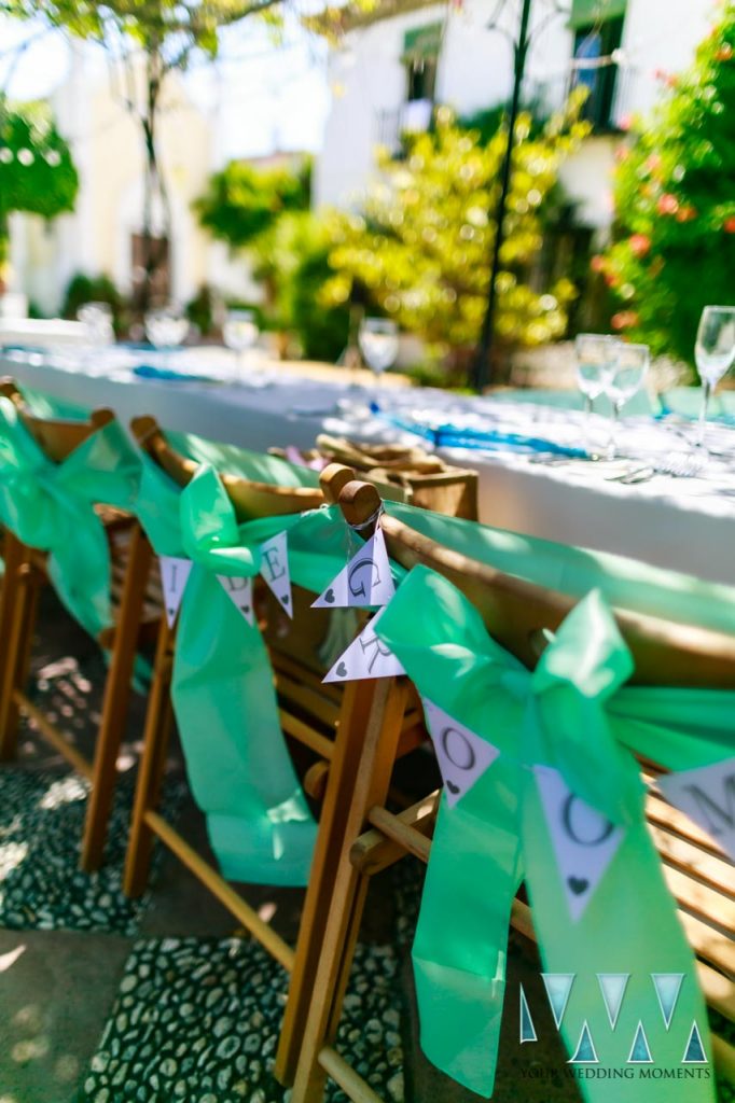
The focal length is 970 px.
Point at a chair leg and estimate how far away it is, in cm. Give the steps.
Position in the image: (324, 869)
Endpoints: (281, 1081), (361, 684)
Apparent size = √((361 - 281)² + (1081 - 684)²) = 405 px
True size ≈ 45.7 cm
Distance = focal length · true size / apparent size = 970 · 45.7 / 405 = 109.5 cm
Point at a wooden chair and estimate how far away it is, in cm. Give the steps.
Position in the image: (301, 723)
Endpoints: (257, 485), (291, 1062)
Apparent size = √((291 - 257)² + (1062 - 485)²) = 578 px
True size ≈ 70.5 cm
Distance = focal length · true size / apparent size = 970 · 70.5 / 578 = 118.3 cm
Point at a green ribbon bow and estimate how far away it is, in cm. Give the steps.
Position in the image: (237, 672)
Endpoints: (208, 466), (261, 880)
Apparent size = √((261 - 208)² + (880 - 466)²) = 417 px
True size ≈ 50.9 cm
Distance = focal length · true size / apparent size = 970 · 50.9 / 417 = 118.4 cm
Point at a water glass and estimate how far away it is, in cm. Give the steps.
Position in the image: (625, 382)
Endpoints: (608, 459), (634, 345)
Apparent size = √((634 - 608)² + (459 - 345)²) = 117 px
True size ≈ 15.7 cm
Distance = focal length · true size / apparent size = 970 · 15.7 / 117 = 130.2 cm
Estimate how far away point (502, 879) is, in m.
0.889
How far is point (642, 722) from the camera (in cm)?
72.1
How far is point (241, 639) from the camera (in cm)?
116.3
